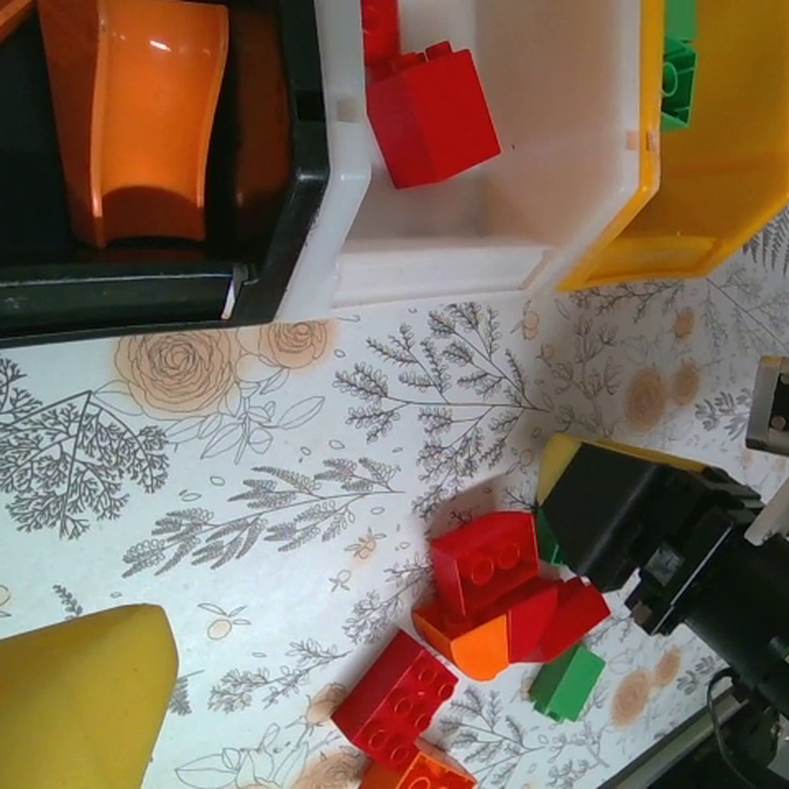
Query: If the red lego seen at column 429, row 114 were pushed sideways until it fit snugly against the orange curved lego seen at column 133, row 64, which way would it travel in the photo, right or left?
Result: left
Query: An instruction says 'move ___ from the orange curved lego seen at column 133, row 64 to reach the red lego seen at column 429, row 114' in the camera's view. Which word would make it wrong, left or right?
Result: left
